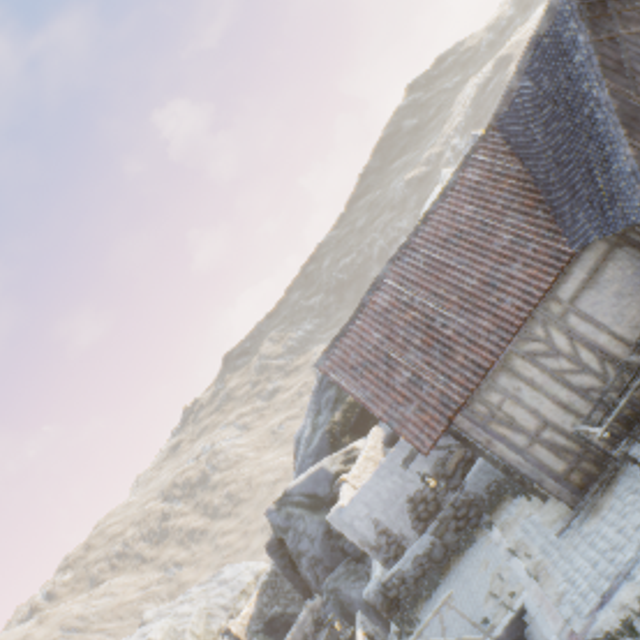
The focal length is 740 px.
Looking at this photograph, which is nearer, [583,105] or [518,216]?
[583,105]

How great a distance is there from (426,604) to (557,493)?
278 inches

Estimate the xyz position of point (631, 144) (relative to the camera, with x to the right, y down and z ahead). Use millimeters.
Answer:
(4837, -2930, 13112)

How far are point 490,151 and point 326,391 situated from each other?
22425mm

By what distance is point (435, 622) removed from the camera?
20451mm

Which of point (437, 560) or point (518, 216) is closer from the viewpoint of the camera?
point (518, 216)

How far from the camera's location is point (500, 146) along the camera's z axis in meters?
19.7

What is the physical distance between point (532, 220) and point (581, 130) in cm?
395

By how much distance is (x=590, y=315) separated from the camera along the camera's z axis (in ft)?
56.1

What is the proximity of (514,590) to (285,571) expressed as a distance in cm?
2044

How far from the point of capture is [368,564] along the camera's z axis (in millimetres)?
30747

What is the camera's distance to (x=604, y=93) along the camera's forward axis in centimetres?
1275

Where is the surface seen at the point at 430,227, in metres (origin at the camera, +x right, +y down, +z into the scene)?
(2.62, -2.48, 19.95)

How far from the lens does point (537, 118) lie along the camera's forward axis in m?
16.5

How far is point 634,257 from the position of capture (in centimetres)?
1712

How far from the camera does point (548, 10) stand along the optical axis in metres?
13.5

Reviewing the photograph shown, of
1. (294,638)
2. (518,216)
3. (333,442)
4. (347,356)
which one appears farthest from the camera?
(333,442)

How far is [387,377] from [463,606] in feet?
18.7

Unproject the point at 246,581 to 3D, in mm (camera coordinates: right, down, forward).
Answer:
(-4491, 14012, 41697)

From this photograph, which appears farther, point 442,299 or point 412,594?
point 412,594

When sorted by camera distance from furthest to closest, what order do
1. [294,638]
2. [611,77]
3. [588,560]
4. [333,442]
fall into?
[333,442] > [294,638] > [588,560] > [611,77]

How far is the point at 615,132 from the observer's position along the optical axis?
1275cm

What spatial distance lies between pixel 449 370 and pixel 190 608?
30775 mm
